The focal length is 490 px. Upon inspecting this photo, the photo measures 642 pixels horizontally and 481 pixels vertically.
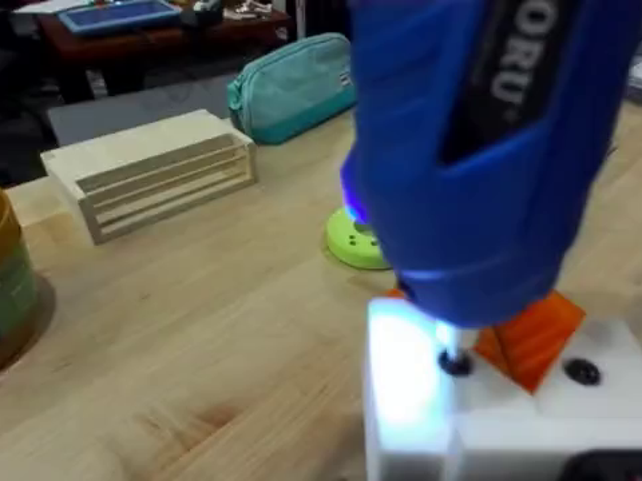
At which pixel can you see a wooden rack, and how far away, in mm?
[151,169], 504 mm

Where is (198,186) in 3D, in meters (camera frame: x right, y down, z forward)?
(-0.131, -0.058, 0.530)

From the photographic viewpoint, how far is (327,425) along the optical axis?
31.6cm

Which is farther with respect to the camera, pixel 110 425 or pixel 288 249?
pixel 288 249

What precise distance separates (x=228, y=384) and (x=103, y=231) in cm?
22.0

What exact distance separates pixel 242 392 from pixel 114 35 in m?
1.346

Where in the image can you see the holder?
(510, 414)

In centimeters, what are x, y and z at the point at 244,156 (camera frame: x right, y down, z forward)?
(-8.4, -9.2, 54.0)

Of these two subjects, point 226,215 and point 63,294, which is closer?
point 63,294

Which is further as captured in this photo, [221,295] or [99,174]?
[99,174]

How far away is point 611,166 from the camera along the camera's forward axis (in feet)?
1.925

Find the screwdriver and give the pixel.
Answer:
(484, 147)

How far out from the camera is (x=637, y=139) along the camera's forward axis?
0.644 metres

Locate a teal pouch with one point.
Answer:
(290, 87)

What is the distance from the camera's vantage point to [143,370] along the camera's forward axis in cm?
35.4

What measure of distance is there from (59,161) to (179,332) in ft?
0.781

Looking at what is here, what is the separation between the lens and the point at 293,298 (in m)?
0.410

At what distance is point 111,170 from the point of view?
18.91 inches

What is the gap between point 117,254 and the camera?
0.461 meters

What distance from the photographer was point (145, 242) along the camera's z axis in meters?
0.474

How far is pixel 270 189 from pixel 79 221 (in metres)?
0.193
